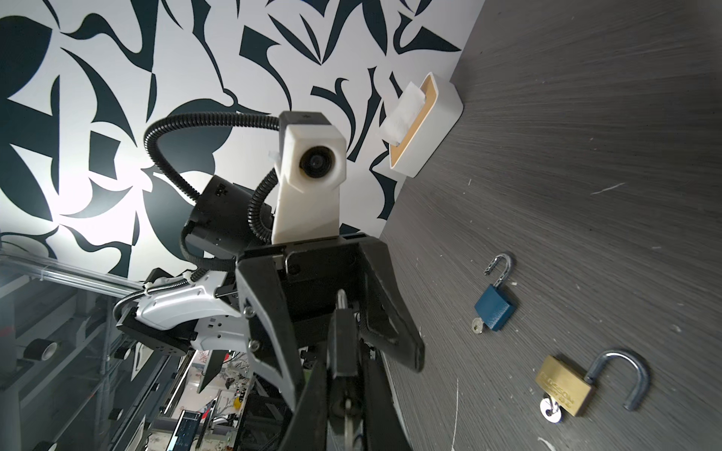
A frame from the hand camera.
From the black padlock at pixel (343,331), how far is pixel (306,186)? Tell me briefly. Roughly 3.6 inches in a straight line.
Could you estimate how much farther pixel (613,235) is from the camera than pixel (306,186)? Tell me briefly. About 2.2 inches further away.
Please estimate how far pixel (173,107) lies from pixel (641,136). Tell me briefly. Close to 30.5 inches.
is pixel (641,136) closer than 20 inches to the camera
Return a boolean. true
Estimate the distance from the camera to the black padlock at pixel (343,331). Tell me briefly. Approximately 3.6 inches.
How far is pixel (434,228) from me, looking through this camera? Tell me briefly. 18.2 inches or so.
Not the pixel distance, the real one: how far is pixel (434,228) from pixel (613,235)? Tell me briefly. About 10.1 inches apart.
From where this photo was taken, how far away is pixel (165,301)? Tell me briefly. Close to 14.0 inches.
